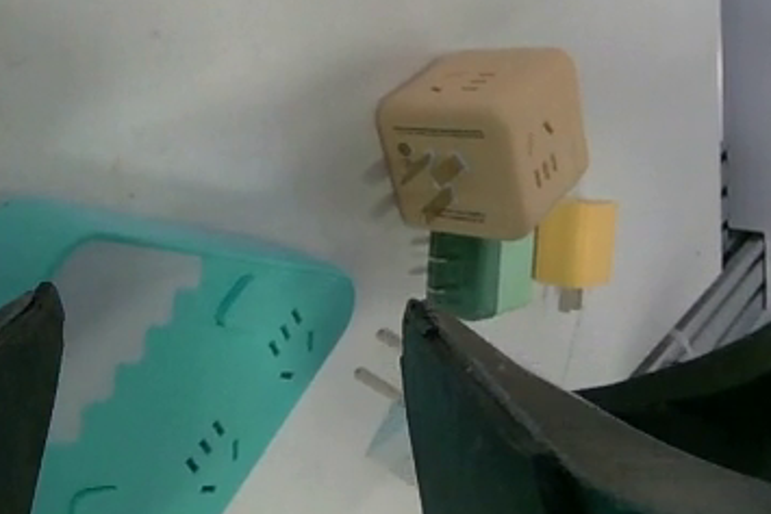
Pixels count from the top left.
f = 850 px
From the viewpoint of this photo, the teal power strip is 21.7 centimeters away.
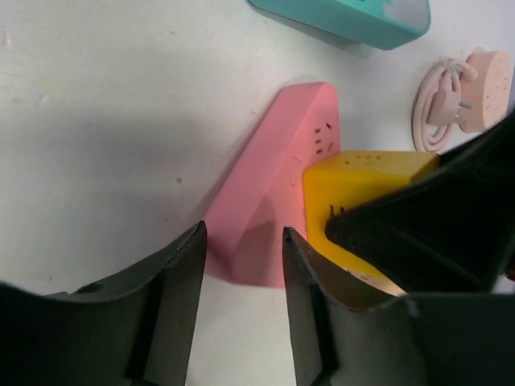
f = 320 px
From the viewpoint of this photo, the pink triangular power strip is 15.5 centimeters away.
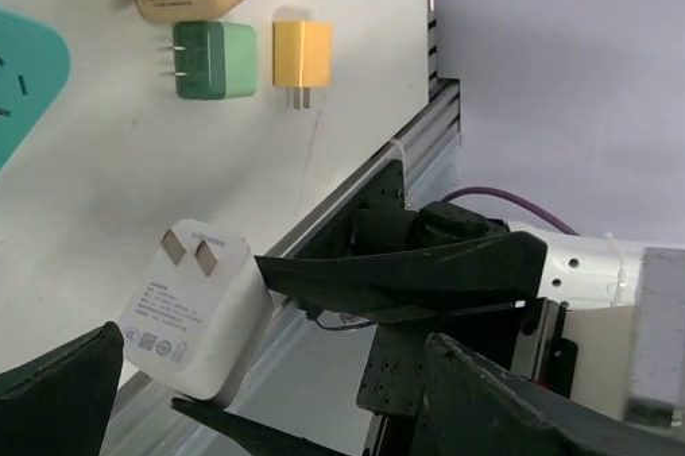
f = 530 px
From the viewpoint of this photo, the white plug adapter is 17.6 centimeters away.
